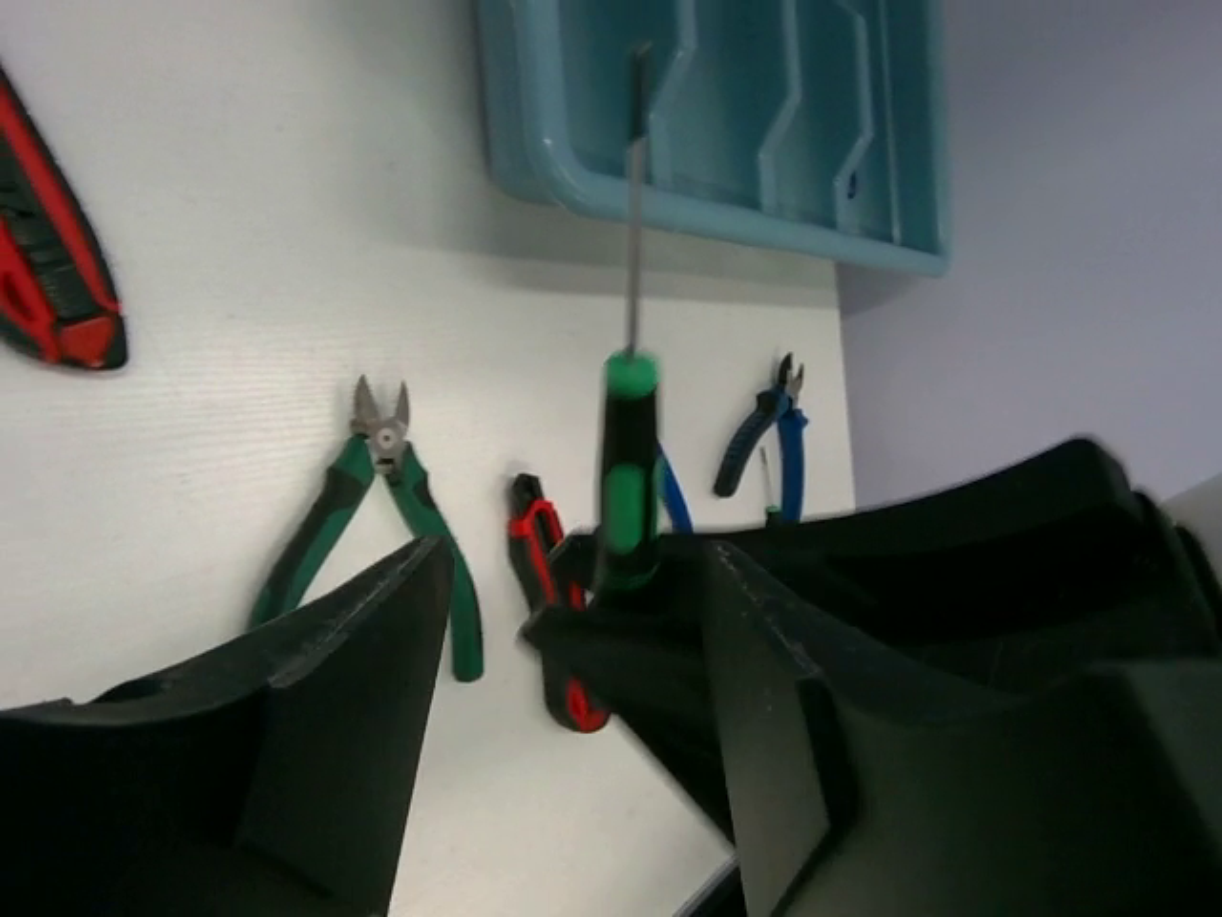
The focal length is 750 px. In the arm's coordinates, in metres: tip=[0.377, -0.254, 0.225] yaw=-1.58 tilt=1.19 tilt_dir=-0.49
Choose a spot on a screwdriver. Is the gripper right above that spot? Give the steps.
Screwdriver: pixel (631, 467)
Spot straight below the gripper: (193, 542)
Gap right in the picture ≈ 0.016 m
Gap up in the picture ≈ 0.018 m
Picture right, in the arm's axes = (cos(yaw), sin(yaw)) = (cos(-1.58), sin(-1.58)) = (-0.009, -1.000)
Picture up, in the arm's axes = (-sin(yaw), cos(yaw)) = (1.000, -0.009)
Move = gap right × picture right + gap up × picture up = 0.016 × (-0.009, -1.000) + 0.018 × (1.000, -0.009) = (0.018, -0.016) m
Goal = tip + move = (0.377, -0.254) + (0.018, -0.016) = (0.395, -0.270) m
Length of the move = √(0.018² + (-0.016)²) = 0.024 m
Lined up (within 0.02 m)? 0.024 ≥ 0.02, so no
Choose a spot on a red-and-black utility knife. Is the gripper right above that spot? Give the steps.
Red-and-black utility knife: pixel (62, 316)
Spot straight below the gripper: (193, 542)
Gap right in the picture ≈ -0.051 m
Gap up in the picture ≈ 0.073 m
Picture right, in the arm's axes = (cos(yaw), sin(yaw)) = (cos(-1.58), sin(-1.58)) = (-0.009, -1.000)
Picture up, in the arm's axes = (-sin(yaw), cos(yaw)) = (1.000, -0.009)
Move = gap right × picture right + gap up × picture up = -0.051 × (-0.009, -1.000) + 0.073 × (1.000, -0.009) = (0.073, 0.050) m
Goal = tip + move = (0.377, -0.254) + (0.073, 0.050) = (0.450, -0.204) m
Length of the move = √(0.073² + 0.050²) = 0.088 m
Lined up (within 0.02 m)? 0.088 ≥ 0.02, so no
